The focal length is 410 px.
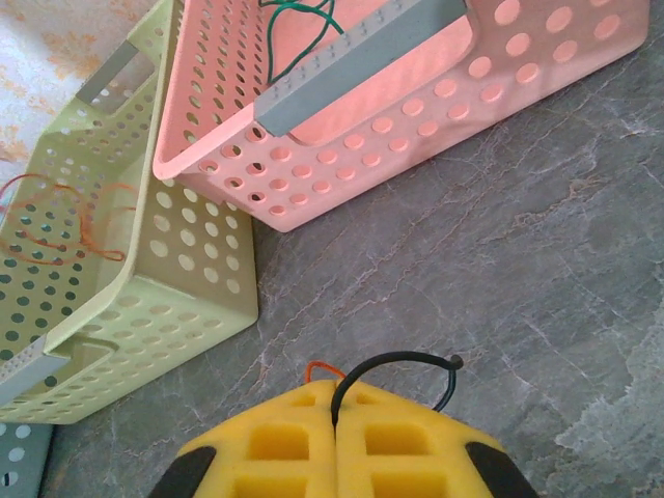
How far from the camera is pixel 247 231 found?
0.251 meters

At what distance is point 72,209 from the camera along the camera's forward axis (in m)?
0.382

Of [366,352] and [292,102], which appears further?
[366,352]

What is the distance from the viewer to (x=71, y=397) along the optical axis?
9.74 inches

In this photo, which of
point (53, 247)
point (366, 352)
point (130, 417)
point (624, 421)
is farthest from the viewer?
point (53, 247)

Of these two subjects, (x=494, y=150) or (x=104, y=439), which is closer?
(x=494, y=150)

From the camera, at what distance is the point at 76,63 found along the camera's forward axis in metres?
0.398

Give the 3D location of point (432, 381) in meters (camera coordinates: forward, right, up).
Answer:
(0.156, 0.037, -0.052)

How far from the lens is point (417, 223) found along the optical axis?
0.190 m

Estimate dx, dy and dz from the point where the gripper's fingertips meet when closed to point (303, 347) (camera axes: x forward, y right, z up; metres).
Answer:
(0.107, -0.017, -0.015)

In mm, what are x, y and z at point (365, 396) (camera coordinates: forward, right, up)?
(81, 6, -30)

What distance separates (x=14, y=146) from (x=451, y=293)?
0.511m

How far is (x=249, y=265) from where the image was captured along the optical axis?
0.776ft

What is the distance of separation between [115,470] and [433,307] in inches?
8.78

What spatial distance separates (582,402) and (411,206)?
0.106 meters

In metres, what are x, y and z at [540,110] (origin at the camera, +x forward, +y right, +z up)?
(0.176, 0.089, 0.059)

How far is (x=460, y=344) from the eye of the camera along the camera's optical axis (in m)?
0.155

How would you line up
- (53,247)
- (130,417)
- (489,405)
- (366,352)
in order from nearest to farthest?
(489,405) → (366,352) → (130,417) → (53,247)

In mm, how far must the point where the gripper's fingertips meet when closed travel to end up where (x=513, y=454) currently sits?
75

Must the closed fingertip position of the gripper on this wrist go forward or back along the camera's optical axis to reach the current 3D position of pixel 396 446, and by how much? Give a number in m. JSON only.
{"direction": "back", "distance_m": 0.019}

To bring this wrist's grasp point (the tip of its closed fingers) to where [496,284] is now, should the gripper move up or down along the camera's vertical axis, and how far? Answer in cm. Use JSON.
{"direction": "up", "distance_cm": 2.0}

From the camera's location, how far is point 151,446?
236 millimetres

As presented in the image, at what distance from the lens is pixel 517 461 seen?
0.423 ft

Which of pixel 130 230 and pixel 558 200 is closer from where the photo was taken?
pixel 558 200

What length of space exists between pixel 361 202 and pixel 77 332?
15.0 cm

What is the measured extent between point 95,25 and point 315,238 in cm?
33.1

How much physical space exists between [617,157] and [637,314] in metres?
0.060
